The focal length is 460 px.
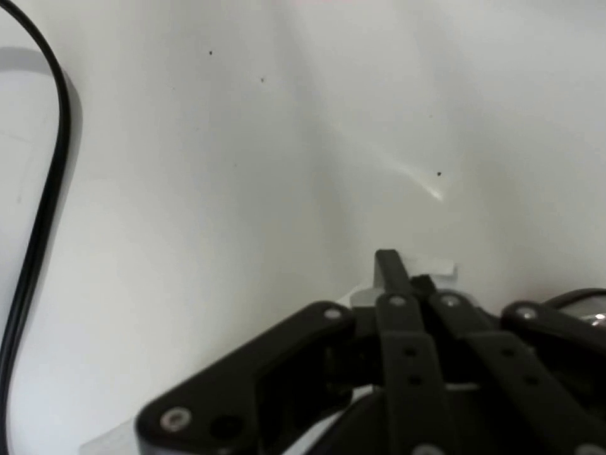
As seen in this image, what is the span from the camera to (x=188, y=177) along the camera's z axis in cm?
23.2

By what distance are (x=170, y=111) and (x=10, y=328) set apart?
0.136 meters

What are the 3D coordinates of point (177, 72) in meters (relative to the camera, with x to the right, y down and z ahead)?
(-0.060, -0.074, 0.222)

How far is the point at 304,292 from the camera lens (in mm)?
250

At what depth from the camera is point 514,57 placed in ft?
0.781

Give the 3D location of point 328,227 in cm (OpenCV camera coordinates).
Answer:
(1.4, 0.0, 24.5)

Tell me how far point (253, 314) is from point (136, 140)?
0.106 m

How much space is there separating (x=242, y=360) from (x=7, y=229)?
0.599 feet

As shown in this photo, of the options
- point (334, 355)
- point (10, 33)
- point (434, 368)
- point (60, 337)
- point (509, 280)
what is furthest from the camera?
point (509, 280)

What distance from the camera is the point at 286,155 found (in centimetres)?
23.5

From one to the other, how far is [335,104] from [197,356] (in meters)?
0.151

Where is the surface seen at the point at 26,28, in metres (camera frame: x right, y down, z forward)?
(-0.124, -0.089, 0.212)

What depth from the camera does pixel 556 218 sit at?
0.846ft

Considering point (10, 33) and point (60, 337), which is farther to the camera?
point (60, 337)

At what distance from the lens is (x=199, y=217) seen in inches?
9.31

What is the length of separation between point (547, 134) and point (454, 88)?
0.195 ft

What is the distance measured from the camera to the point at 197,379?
9.6 centimetres

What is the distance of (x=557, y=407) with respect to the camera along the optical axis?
78mm

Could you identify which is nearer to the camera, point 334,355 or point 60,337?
point 334,355

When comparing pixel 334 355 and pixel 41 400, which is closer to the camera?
pixel 334 355

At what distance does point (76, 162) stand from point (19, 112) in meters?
0.032

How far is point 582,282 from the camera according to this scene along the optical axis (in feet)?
0.876

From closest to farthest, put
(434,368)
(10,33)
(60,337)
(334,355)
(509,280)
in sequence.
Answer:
(434,368) < (334,355) < (10,33) < (60,337) < (509,280)
